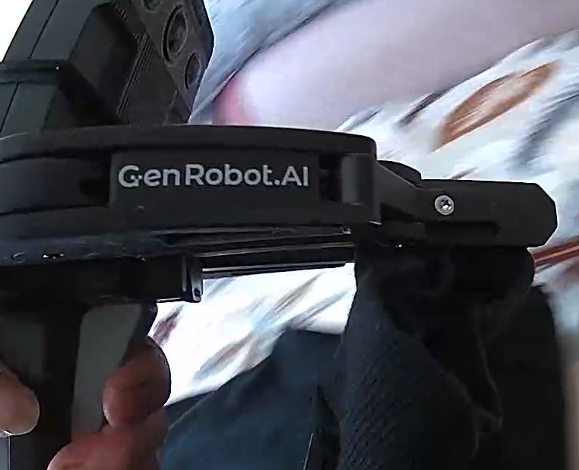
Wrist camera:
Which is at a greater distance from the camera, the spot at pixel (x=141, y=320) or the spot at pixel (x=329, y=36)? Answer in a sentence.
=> The spot at pixel (x=329, y=36) is further away.
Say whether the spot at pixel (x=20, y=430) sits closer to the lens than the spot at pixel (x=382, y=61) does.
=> Yes
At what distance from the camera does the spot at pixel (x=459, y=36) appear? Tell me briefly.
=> Approximately 57.9 cm.
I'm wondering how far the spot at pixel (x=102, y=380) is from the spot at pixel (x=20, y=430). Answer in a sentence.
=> That's roughly 2.9 cm.
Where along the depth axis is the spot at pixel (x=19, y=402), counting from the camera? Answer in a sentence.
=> I'd estimate 10.3 cm.
